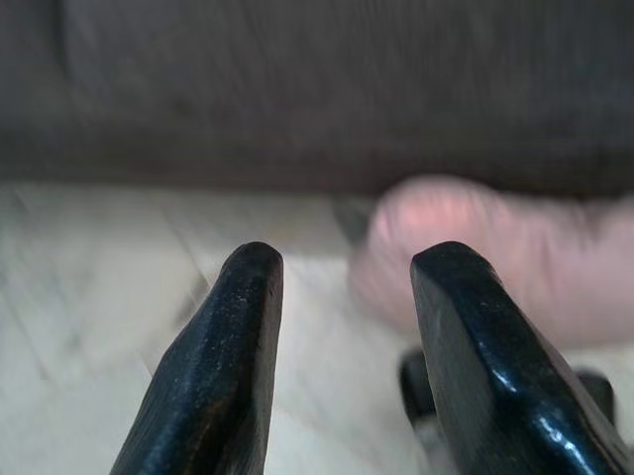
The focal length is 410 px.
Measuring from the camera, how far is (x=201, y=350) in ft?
0.19

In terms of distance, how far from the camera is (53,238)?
2.831ft

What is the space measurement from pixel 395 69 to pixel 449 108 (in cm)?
5.0

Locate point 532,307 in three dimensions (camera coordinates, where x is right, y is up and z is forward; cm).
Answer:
(19.7, -6.9, 36.8)

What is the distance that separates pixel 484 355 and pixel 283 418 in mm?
602

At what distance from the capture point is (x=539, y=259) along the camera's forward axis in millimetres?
343

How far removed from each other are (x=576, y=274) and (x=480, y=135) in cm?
15.2

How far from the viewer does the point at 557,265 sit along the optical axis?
344 millimetres

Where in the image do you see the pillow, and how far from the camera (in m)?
(495, 247), 0.341 m

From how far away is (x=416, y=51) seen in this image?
0.28 m

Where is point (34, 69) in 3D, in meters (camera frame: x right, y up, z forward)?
(-0.242, 0.138, 0.338)

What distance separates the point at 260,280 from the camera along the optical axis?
7.5cm

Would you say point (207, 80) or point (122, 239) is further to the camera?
point (122, 239)

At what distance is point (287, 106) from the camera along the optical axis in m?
0.32

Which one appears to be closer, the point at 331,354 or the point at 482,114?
the point at 482,114

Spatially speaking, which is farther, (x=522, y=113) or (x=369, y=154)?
(x=369, y=154)

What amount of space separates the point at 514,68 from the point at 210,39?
218 millimetres

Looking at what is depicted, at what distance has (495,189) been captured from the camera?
38.2 centimetres
